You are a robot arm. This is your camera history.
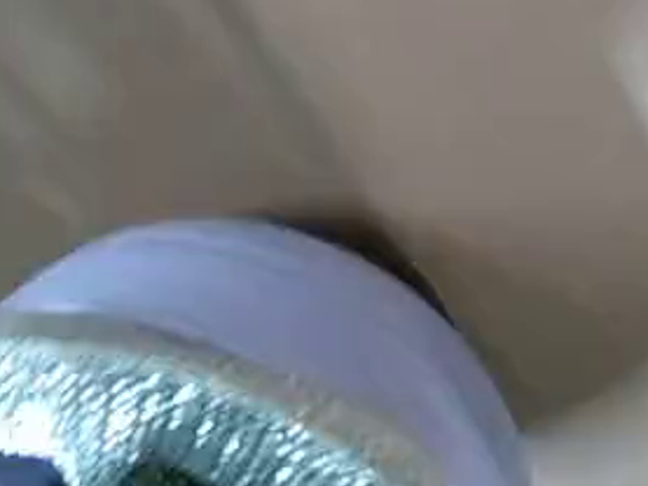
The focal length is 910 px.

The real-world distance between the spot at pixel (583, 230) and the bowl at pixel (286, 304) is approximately 6 cm.
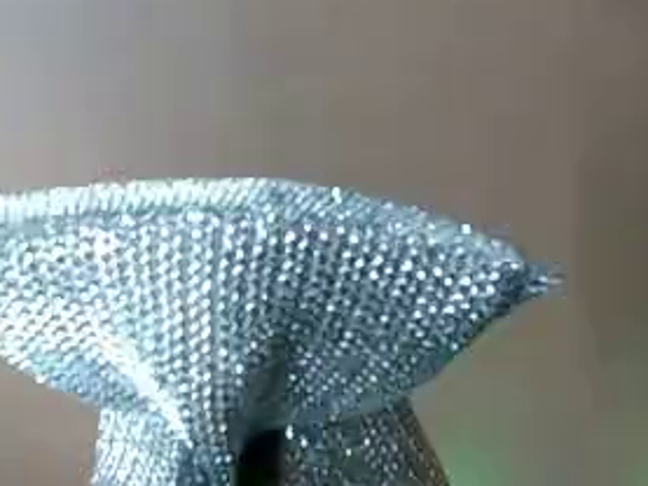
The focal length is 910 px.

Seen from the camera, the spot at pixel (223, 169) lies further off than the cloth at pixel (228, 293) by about 19 cm.
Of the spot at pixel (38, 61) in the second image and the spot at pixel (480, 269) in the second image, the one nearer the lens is the spot at pixel (480, 269) in the second image.
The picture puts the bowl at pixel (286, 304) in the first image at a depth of 14 cm.
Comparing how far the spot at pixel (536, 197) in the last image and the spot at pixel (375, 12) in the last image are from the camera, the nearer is the spot at pixel (375, 12) in the last image.
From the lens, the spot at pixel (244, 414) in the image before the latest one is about 12 cm away.
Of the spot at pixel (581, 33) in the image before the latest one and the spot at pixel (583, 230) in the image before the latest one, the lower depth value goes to the spot at pixel (581, 33) in the image before the latest one.
